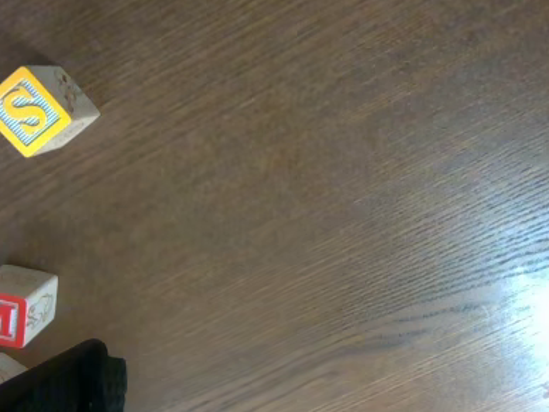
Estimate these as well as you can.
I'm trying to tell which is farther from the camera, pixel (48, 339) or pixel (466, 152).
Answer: pixel (48, 339)
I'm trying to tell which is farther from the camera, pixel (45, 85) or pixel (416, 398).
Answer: pixel (416, 398)
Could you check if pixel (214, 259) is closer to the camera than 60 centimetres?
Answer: yes
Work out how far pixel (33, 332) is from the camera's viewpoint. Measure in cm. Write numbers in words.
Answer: twenty-seven centimetres
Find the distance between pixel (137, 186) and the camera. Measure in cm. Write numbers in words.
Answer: twenty-six centimetres
